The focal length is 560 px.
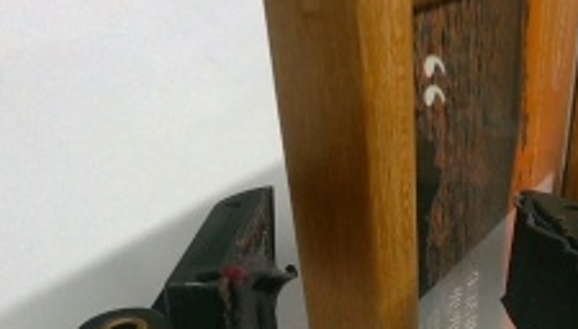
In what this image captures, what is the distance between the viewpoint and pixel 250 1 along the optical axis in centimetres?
40.0

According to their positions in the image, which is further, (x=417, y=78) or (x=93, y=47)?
(x=93, y=47)

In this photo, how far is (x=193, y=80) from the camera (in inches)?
12.49

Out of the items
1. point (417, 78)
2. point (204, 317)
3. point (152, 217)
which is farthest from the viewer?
point (152, 217)

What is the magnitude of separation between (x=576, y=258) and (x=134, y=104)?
9.87 inches

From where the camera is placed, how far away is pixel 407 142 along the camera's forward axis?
9.0 centimetres

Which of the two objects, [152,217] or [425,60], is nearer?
[425,60]

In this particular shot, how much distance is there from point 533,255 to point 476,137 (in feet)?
0.082

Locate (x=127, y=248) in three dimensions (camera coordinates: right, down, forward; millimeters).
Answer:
(-63, 33, 226)

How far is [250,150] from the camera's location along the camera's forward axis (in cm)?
28.4

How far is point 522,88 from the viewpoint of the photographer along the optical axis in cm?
12.1

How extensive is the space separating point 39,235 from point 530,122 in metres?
0.183

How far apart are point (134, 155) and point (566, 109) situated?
0.613ft

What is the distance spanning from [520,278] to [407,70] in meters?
0.040

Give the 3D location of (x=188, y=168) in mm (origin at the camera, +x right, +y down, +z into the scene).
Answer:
(-46, 2, 266)

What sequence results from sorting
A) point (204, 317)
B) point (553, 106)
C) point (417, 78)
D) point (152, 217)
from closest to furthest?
point (204, 317), point (417, 78), point (553, 106), point (152, 217)

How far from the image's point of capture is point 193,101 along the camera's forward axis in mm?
303

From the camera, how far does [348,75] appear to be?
84 millimetres

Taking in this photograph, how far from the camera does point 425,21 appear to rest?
0.313ft

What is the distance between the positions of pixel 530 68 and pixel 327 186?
71 millimetres

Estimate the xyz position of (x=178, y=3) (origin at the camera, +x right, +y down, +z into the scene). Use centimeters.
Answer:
(-6.9, -10.2, 37.5)

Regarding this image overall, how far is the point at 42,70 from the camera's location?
0.297 metres

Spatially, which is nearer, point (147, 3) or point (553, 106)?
point (553, 106)
